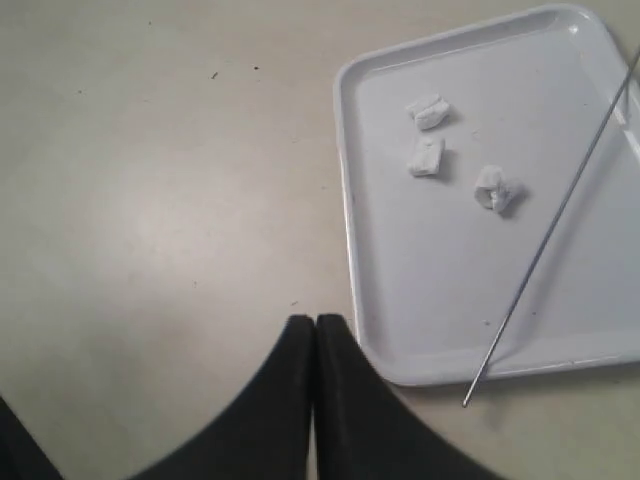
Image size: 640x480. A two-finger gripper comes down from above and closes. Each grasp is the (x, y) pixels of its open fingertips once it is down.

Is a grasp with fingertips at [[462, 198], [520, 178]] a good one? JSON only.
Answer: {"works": true}

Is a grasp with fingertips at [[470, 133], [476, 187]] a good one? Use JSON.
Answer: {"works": false, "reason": "finger_hits_object"}

